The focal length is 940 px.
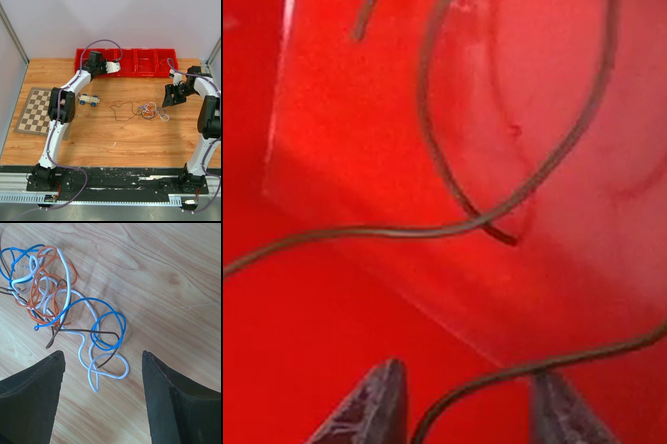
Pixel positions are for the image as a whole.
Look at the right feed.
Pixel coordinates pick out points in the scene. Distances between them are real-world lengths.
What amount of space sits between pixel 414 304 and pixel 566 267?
0.152ft

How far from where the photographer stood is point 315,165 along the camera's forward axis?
9.33 inches

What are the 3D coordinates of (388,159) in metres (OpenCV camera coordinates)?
(-0.013, -0.014, 0.218)

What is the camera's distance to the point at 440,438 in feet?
0.580

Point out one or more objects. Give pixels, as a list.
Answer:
- thin dark cable (613, 3)

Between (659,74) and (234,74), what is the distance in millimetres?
113

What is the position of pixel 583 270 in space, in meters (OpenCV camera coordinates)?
(0.027, 0.009, 0.183)

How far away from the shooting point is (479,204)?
20.1 cm

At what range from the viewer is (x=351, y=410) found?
0.119 meters

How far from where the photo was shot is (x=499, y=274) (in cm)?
19.9

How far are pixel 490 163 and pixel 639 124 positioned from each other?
3.8cm

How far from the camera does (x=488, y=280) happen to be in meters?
0.201

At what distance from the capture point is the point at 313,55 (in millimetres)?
231

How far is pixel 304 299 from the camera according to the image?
212 millimetres
